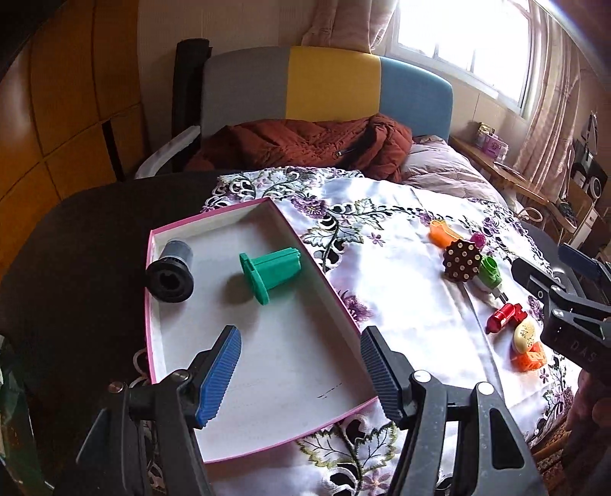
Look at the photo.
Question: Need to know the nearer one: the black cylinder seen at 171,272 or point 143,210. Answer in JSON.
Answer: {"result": "black cylinder seen at 171,272"}

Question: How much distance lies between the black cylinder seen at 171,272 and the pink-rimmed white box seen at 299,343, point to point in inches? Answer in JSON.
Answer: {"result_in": 6.0}

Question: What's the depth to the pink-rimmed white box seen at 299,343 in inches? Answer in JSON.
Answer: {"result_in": 8.7}

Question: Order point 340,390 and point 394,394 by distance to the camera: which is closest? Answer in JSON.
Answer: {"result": "point 394,394"}

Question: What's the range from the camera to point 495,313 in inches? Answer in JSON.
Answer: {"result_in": 9.3}

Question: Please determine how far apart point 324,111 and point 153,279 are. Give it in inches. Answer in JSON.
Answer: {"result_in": 34.9}

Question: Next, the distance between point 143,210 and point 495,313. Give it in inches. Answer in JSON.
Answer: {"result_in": 24.4}

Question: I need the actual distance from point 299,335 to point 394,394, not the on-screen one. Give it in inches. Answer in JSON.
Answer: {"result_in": 6.4}

